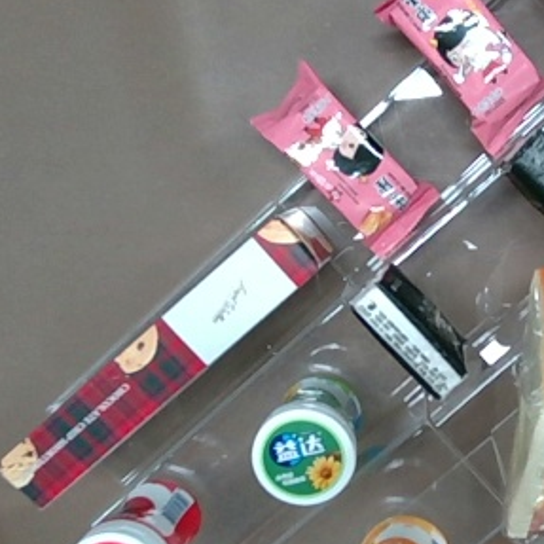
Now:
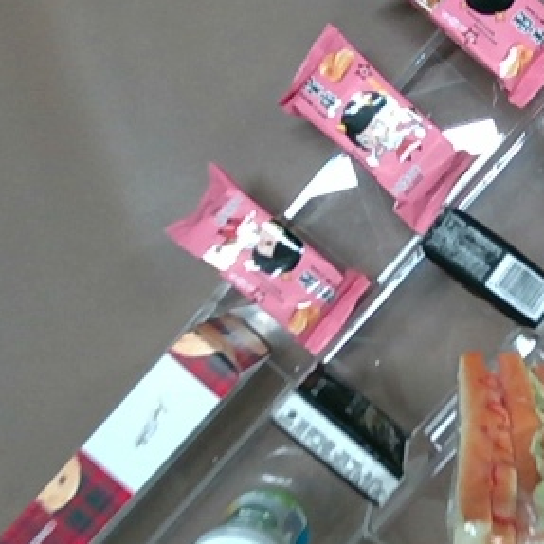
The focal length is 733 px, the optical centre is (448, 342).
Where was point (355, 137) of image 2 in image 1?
[445, 53]
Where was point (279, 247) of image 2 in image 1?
[360, 150]
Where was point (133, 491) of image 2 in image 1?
[206, 364]
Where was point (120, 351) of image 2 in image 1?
[185, 235]
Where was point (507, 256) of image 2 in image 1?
out of view
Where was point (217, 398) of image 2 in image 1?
[294, 286]
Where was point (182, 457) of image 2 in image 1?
[236, 342]
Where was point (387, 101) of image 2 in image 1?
[480, 22]
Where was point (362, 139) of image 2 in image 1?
[452, 56]
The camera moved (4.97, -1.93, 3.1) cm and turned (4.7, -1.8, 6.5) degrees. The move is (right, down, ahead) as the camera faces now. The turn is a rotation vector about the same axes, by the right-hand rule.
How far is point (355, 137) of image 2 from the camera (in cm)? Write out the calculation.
Same point in image 1: (445, 53)
Lens distortion: small
Corrected for the turn = (445, 53) rotated by (-4.7, 1.8, -6.5) degrees = (439, 121)
Parallax in x = 439 - 355 = 84 px
Pixels from centre = 439 - 448 = -9 px
Depth = (focal length * move right - pixels from centre * move ahead) / parallax = (733 * 4.97 - (-9) * 3.1) / 84 = (3643.01 - (-27.9)) / 84 = 3670.91 / 84 = 43.7 cm
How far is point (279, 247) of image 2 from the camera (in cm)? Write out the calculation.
Same point in image 1: (360, 150)
Lens distortion: small
Corrected for the turn = (360, 150) rotated by (-4.7, 1.8, -6.5) degrees = (367, 223)
Parallax in x = 367 - 279 = 88 px
Pixels from centre = 367 - 448 = -81 px
Depth = (focal length * move right - pixels from centre * move ahead) / parallax = (733 * 4.97 - (-81) * 3.1) / 88 = (3643.01 - (-251.1)) / 88 = 3894.11 / 88 = 44.3 cm
